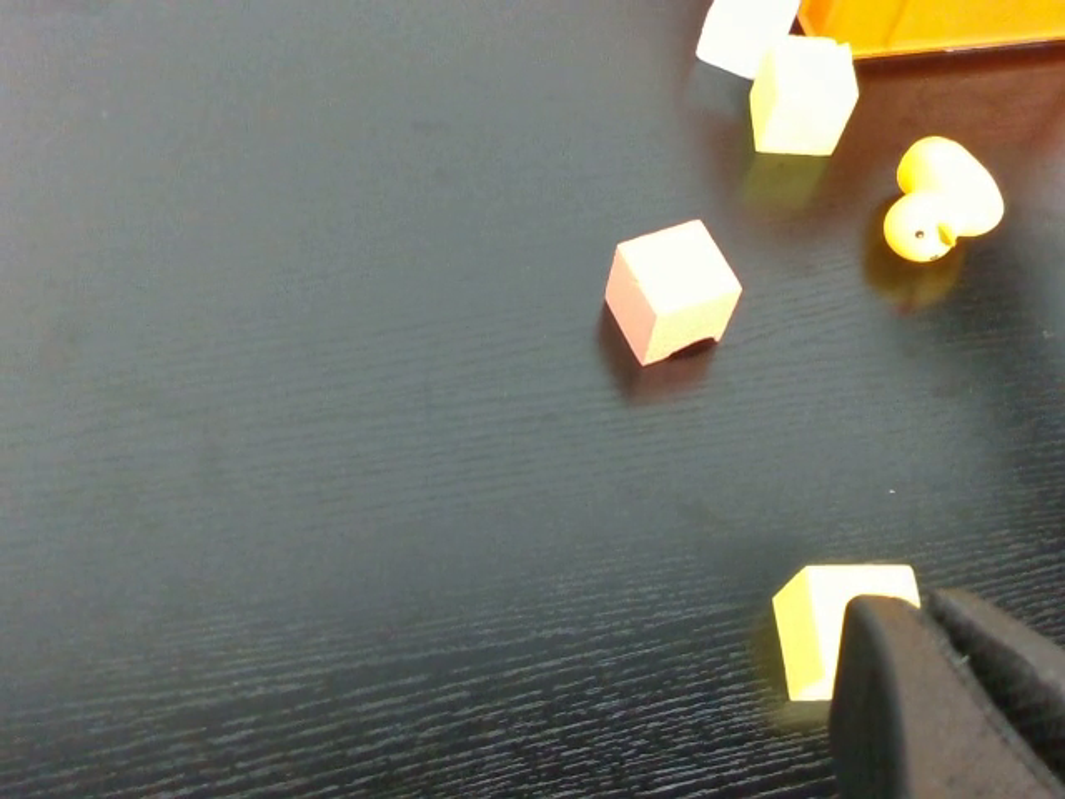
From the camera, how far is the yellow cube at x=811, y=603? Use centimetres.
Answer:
33 centimeters
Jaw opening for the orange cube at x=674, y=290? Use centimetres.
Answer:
5 centimeters
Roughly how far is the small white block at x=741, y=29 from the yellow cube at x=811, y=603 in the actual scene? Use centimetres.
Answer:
30 centimeters
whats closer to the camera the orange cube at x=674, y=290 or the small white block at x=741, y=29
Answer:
The orange cube
